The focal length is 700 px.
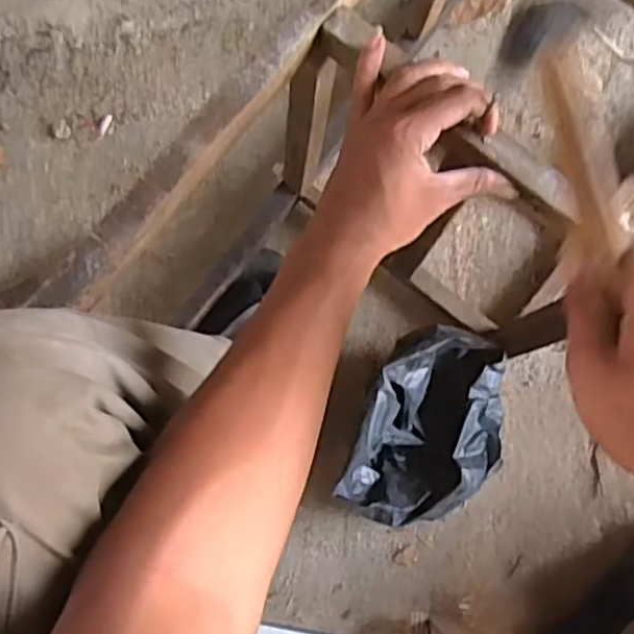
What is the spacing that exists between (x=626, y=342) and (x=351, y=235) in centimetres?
16.9

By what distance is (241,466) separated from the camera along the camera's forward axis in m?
0.299

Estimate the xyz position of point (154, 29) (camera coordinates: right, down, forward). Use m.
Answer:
(-0.199, -0.345, 0.853)

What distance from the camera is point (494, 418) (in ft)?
2.374

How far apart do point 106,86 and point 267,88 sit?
1.521 feet

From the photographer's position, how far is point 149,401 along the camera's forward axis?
14.07 inches

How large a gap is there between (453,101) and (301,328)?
0.167 metres

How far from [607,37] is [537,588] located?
639mm

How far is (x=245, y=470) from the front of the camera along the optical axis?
0.300m

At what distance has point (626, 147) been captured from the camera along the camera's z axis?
83.6 cm

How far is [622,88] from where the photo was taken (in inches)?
33.26

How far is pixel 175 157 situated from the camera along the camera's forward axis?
0.437 m

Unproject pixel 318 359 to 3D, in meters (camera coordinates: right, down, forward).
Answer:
(0.000, 0.024, 0.370)

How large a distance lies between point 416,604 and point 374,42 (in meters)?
0.549

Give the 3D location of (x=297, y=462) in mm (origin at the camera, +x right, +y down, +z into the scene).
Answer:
(-10, 70, 329)

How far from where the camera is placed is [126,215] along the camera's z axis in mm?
430

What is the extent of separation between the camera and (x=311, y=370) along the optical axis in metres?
0.361
